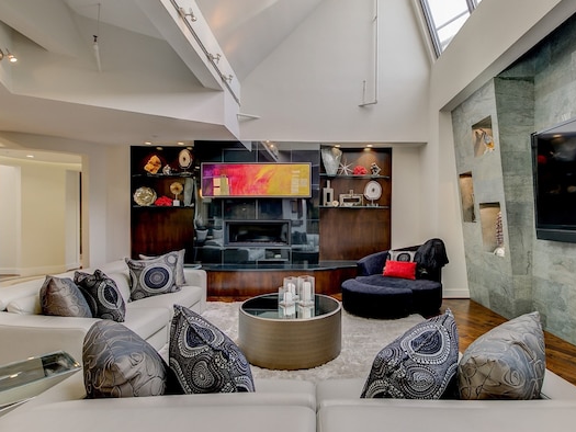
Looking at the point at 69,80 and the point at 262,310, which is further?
the point at 69,80

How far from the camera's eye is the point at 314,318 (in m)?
2.72

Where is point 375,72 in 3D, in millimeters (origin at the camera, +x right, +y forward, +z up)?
(1431, 5500, 2322)

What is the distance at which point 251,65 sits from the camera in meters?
5.39

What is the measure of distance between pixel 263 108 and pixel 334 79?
1237 millimetres

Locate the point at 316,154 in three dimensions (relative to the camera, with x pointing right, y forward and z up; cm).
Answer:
(49, 572, 104)

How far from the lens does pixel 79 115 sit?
430cm

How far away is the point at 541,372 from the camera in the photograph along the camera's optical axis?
3.84ft

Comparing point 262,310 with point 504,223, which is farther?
point 504,223

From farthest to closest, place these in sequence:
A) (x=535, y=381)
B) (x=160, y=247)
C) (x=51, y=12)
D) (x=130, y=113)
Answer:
(x=160, y=247) > (x=130, y=113) > (x=51, y=12) > (x=535, y=381)

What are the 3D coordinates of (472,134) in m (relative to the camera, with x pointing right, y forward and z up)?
(2.41, 4.36, 1.07)

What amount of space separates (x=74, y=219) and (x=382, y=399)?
8190 millimetres

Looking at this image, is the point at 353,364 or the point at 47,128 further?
the point at 47,128

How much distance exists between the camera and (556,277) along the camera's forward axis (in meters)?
3.24

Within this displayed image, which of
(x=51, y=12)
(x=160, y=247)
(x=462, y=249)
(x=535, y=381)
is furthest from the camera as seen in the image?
(x=160, y=247)

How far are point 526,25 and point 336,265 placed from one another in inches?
157

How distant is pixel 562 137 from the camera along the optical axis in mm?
2939

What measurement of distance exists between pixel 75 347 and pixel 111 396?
4.31 feet

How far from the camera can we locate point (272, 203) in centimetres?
593

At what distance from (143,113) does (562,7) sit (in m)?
4.08

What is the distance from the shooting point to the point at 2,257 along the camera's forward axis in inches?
285

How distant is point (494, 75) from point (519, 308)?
2601 millimetres

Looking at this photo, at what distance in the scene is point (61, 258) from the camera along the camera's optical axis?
7.63 meters
